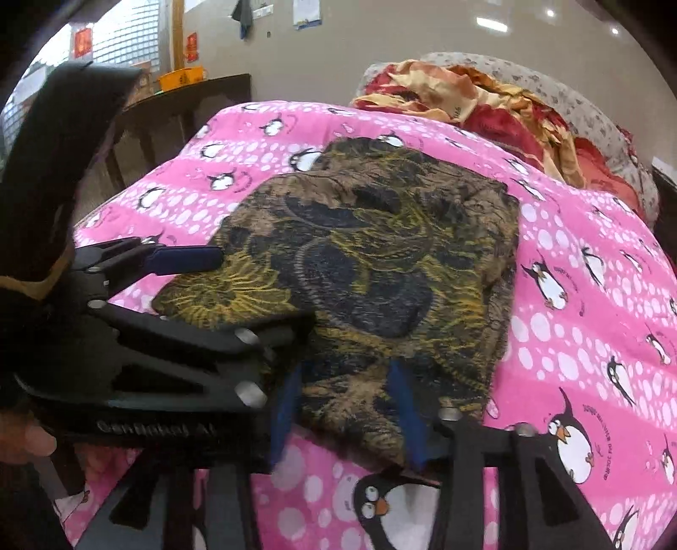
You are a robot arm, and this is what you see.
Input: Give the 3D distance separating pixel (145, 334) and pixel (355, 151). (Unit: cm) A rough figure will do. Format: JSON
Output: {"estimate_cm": 30}
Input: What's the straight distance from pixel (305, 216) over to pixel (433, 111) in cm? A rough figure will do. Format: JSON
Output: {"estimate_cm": 44}
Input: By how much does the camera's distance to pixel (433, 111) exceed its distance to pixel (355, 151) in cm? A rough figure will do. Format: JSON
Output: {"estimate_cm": 12}
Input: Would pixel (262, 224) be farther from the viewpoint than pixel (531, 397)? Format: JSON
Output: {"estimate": true}
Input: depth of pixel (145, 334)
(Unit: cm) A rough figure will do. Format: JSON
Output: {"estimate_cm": 6}
